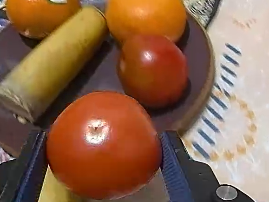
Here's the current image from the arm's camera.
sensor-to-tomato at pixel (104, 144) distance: 3.8 inches
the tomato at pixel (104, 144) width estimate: 1.6 inches
